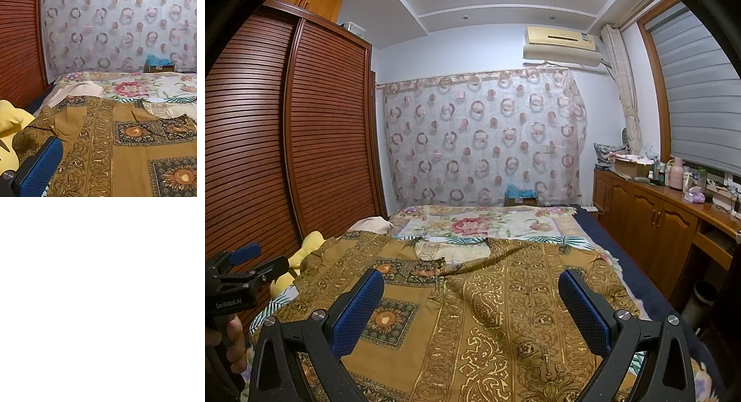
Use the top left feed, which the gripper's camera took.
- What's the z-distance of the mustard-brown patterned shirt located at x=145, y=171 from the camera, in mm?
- 263 mm
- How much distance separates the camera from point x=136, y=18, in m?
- 1.934 m
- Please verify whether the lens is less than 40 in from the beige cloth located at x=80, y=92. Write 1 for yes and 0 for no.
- 1
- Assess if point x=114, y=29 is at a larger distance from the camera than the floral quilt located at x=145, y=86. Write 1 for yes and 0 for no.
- 1
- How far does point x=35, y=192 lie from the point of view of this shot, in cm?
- 7.6 cm
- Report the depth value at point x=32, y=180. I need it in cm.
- 7.6 cm
